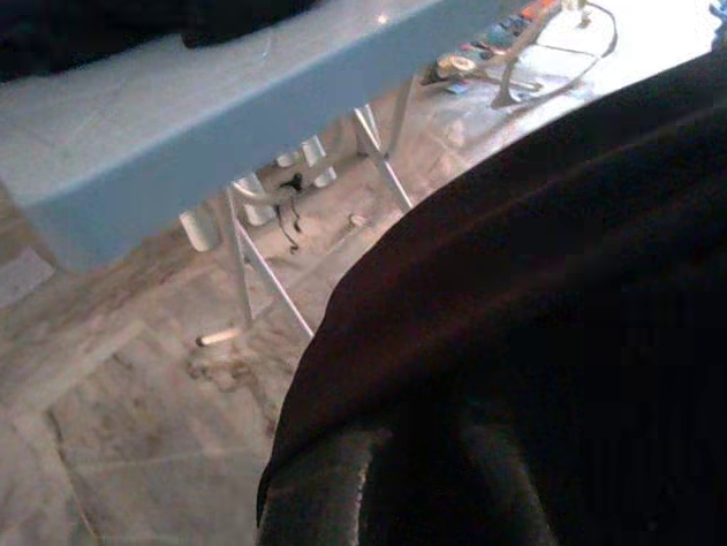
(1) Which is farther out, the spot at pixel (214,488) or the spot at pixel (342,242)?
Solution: the spot at pixel (342,242)
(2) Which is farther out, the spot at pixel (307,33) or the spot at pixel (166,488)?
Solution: the spot at pixel (166,488)
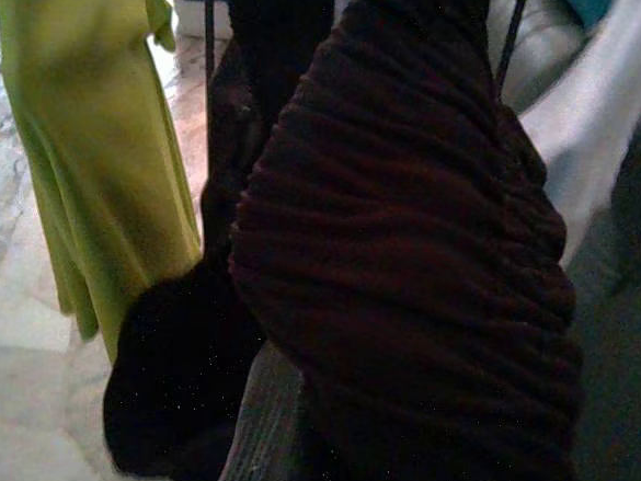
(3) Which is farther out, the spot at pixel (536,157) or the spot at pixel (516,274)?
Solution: the spot at pixel (536,157)
